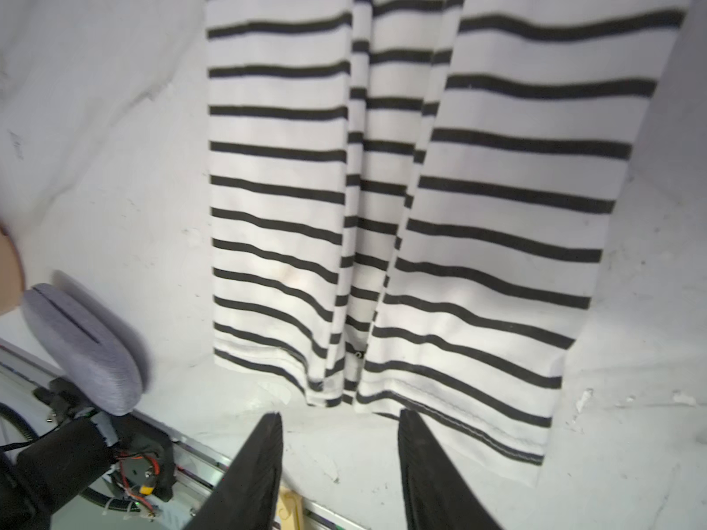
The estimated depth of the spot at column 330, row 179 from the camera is 16.1 centimetres.
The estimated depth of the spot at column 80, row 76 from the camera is 21.7 centimetres.
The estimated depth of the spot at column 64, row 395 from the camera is 31.3 centimetres.
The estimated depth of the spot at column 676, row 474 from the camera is 13.7 centimetres.
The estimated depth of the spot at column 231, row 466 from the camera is 7.1 centimetres.
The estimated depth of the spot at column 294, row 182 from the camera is 16.9 centimetres.
